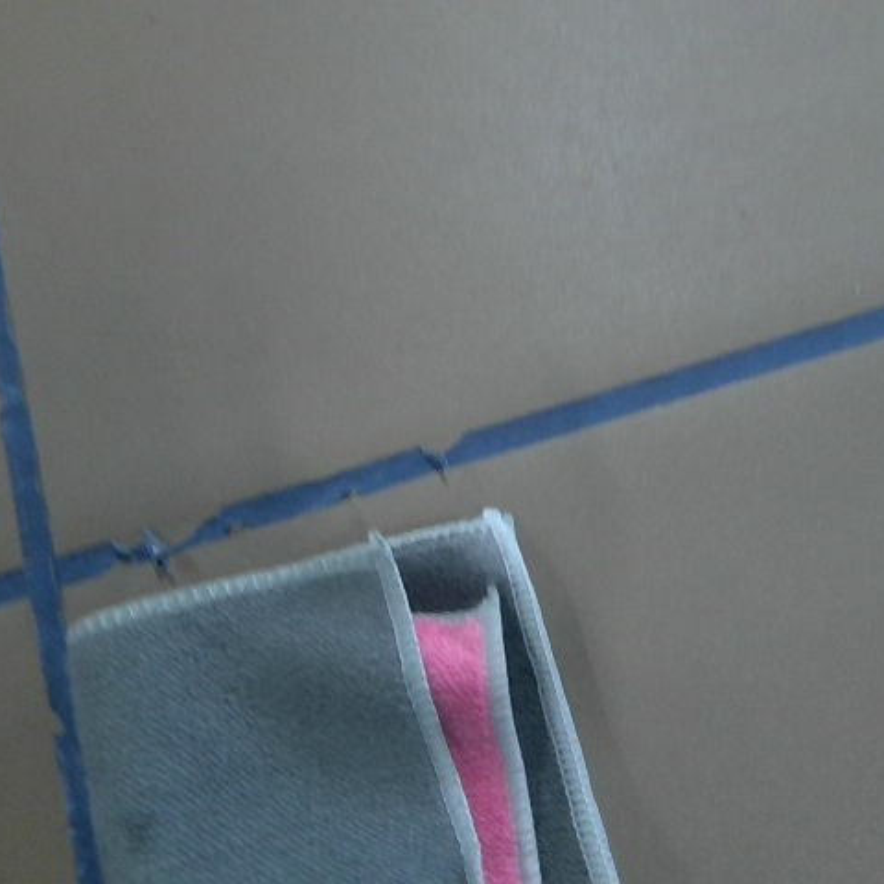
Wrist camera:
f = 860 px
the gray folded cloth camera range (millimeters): 243
